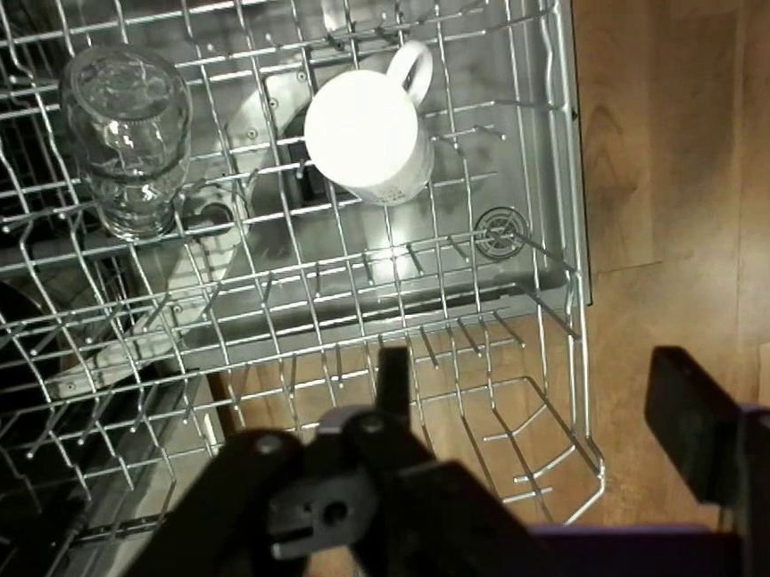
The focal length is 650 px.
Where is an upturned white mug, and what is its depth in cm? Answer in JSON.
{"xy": [362, 135], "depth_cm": 45.8}
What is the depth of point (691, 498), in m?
1.448
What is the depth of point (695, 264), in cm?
125.9
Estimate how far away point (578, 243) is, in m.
0.452
